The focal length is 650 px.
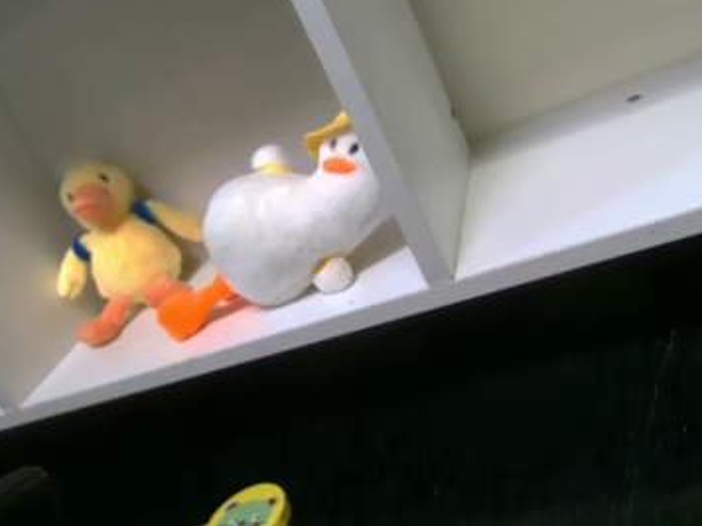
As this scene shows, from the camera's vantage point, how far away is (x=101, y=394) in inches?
16.09

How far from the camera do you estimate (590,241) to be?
0.289 metres

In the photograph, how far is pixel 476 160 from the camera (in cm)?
44.2

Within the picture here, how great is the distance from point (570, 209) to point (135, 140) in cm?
33.5

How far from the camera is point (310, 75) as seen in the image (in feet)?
1.480

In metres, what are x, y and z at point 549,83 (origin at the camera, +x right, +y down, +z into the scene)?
(0.139, -0.126, 0.454)

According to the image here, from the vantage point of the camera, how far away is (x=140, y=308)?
0.484 metres

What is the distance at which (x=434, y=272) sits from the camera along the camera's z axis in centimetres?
31.4

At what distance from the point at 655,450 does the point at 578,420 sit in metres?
0.042

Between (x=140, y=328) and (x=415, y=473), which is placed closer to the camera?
(x=415, y=473)

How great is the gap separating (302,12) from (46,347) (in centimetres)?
33.1

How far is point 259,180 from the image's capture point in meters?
0.367

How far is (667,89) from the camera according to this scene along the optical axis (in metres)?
0.398

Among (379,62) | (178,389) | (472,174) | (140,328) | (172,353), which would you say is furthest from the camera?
(178,389)

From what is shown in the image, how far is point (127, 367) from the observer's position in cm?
40.8

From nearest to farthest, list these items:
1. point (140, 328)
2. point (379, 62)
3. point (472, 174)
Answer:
point (379, 62) → point (472, 174) → point (140, 328)

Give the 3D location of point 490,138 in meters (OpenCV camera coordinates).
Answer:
(0.101, -0.090, 0.468)

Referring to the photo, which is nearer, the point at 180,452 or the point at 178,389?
the point at 180,452

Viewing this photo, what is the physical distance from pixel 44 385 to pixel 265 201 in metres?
0.224

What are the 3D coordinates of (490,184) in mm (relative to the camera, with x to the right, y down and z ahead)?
(86, -48, 398)

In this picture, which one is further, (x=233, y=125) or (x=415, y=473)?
(x=233, y=125)

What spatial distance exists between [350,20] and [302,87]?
0.557 feet

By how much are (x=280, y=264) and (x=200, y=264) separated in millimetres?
170
